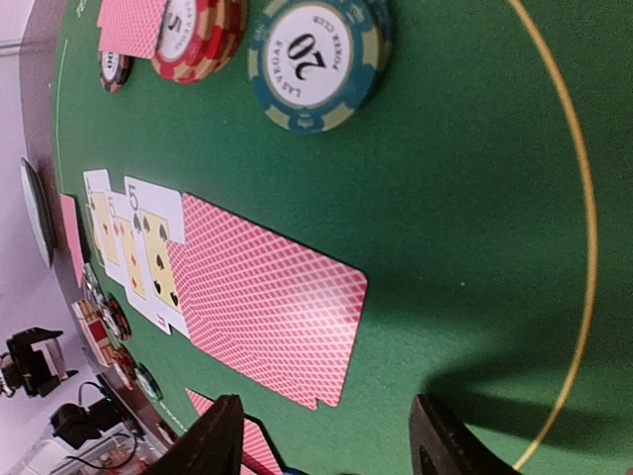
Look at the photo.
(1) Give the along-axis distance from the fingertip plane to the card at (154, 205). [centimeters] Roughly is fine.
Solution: ~8 centimeters
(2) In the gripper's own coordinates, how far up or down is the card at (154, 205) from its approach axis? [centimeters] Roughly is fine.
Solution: Up: 4 centimeters
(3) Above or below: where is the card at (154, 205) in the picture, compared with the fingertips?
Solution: Above
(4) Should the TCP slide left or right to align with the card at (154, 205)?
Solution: Left
